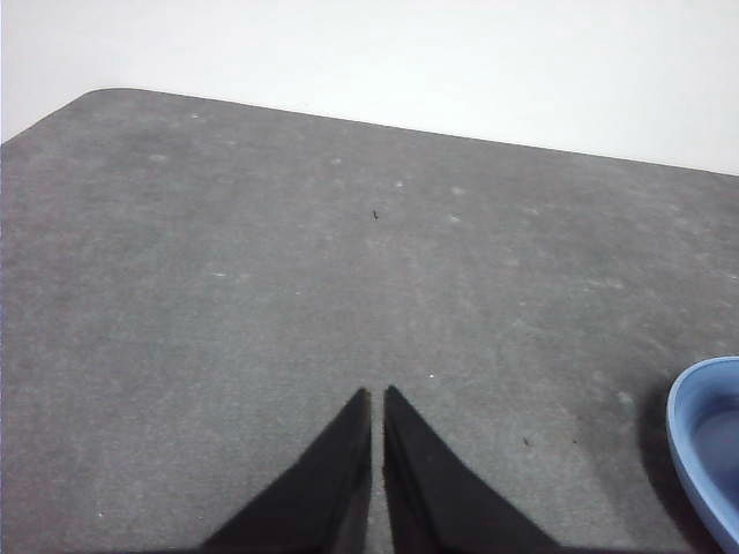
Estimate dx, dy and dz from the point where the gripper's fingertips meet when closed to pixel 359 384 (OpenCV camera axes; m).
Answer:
(-0.011, 0.031, 0.172)

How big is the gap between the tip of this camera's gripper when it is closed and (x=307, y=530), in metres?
0.054

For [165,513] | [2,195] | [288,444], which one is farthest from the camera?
[2,195]

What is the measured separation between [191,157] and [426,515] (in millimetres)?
509

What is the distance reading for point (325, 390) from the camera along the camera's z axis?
0.939ft

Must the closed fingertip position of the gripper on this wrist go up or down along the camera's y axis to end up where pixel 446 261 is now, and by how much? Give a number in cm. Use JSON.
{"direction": "up", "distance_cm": 4.3}

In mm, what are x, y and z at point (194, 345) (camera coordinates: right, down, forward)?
(-105, 39, 300)

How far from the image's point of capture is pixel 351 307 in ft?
1.161

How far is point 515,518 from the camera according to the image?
7.2cm

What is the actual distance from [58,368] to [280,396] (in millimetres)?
113

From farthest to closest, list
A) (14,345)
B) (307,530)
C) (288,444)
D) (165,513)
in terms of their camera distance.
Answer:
1. (14,345)
2. (288,444)
3. (165,513)
4. (307,530)

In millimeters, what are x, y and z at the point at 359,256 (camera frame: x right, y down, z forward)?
(-15, -17, 412)

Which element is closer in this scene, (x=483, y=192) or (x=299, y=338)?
(x=299, y=338)

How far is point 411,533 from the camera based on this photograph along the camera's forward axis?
8.4 centimetres

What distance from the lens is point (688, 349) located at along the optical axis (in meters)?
0.378

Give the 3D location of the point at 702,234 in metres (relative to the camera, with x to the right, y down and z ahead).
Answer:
(0.346, -0.046, 0.563)

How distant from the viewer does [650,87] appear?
69.9cm

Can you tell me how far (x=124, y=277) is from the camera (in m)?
0.342

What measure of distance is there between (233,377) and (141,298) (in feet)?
0.299

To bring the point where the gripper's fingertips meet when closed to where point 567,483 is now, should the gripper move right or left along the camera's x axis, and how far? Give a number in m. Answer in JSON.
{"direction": "right", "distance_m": 0.093}

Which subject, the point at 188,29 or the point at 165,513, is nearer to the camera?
the point at 165,513

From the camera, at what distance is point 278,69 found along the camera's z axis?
2.179 feet

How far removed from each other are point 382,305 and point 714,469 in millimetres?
212

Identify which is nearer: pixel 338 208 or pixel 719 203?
pixel 338 208

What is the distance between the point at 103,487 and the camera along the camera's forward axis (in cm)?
22.1

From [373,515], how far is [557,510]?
0.286ft

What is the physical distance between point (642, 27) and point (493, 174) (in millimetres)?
274
